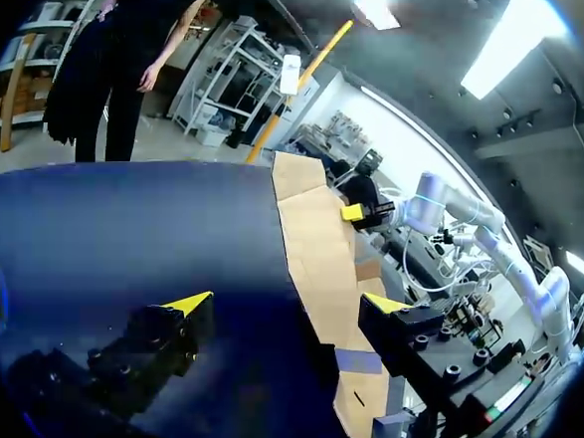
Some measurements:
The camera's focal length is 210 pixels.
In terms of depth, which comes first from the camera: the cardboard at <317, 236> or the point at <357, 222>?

cardboard at <317, 236>

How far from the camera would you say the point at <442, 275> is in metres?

1.486

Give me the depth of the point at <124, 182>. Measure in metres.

0.262

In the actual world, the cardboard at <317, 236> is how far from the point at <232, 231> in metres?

0.164

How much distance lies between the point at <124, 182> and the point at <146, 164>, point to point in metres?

0.086

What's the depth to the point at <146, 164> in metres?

0.333

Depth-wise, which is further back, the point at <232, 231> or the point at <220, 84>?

point at <220, 84>

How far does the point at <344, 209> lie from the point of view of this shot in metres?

0.340

